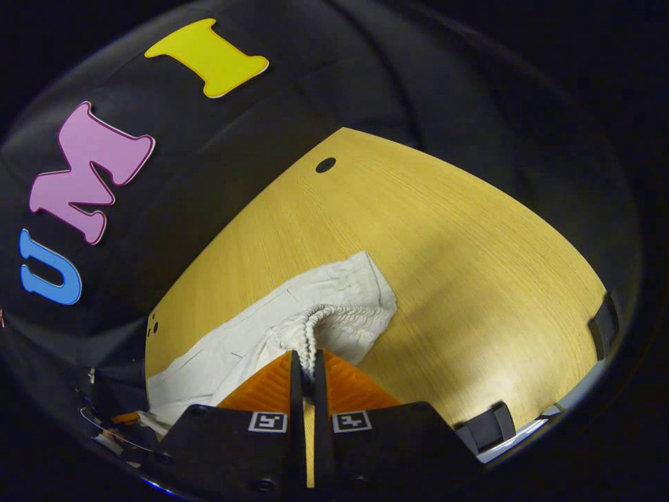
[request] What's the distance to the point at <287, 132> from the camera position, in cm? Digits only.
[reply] 52.5
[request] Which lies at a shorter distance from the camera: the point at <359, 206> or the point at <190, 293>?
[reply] point at <359, 206>
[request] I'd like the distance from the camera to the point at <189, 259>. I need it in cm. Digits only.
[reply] 58.6
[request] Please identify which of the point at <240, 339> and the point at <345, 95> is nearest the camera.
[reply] point at <240, 339>
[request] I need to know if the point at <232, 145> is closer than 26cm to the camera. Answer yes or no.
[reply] No
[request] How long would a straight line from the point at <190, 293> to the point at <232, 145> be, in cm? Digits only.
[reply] 47.0
